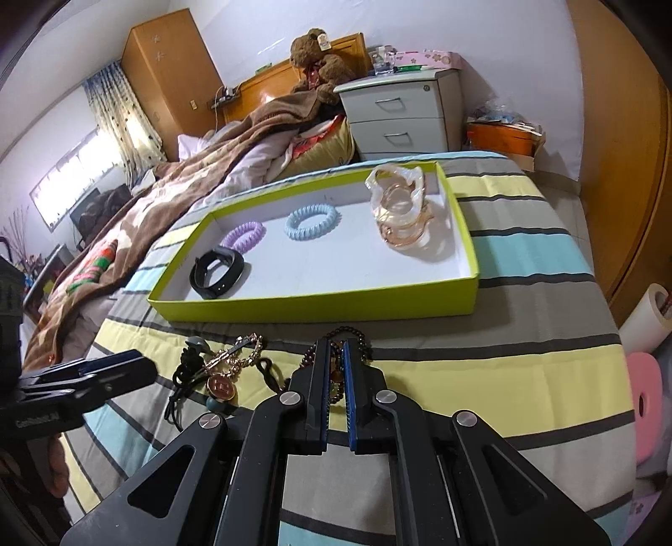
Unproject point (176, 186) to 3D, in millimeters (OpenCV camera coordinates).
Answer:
(-761, -463, 1019)

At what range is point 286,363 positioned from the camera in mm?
157

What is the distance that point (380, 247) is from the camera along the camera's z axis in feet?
0.66

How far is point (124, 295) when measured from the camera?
31.7 cm

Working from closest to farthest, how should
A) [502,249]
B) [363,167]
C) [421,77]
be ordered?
1. [502,249]
2. [363,167]
3. [421,77]

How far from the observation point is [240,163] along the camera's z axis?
71.9 cm

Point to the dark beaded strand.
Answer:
(366, 349)

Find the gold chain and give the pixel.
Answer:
[235,360]

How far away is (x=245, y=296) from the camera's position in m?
0.21

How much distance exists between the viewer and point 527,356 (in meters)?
0.11

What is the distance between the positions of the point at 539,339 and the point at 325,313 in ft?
0.43

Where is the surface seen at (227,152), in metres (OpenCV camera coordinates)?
(-0.486, -0.592, 1.005)

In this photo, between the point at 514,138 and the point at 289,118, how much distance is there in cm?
92.5

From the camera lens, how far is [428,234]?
19.5 centimetres

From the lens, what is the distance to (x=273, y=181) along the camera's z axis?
793mm

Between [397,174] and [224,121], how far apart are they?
2.31m

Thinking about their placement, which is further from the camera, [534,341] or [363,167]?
[363,167]

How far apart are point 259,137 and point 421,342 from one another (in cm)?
90.1

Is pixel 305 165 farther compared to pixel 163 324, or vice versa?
pixel 305 165
